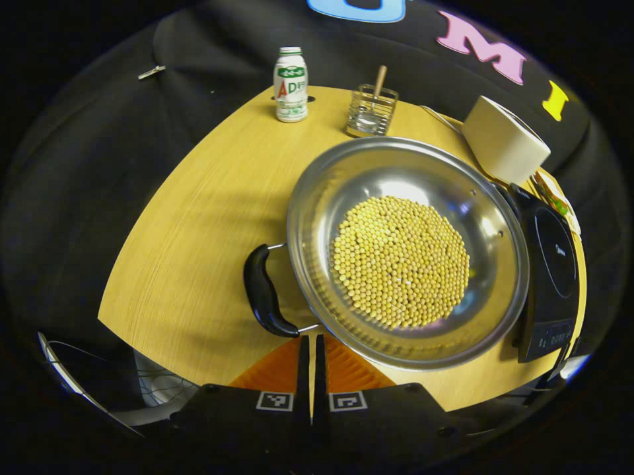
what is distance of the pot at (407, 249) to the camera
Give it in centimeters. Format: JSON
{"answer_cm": 22.6}
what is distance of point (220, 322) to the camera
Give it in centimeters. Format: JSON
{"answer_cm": 18.1}
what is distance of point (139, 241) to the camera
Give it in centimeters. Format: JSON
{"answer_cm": 21.1}
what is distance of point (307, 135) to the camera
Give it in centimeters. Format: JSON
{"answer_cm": 33.8}
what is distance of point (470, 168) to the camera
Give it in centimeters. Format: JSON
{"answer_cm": 22.1}
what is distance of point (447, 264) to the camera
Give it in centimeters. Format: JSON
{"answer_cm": 22.0}
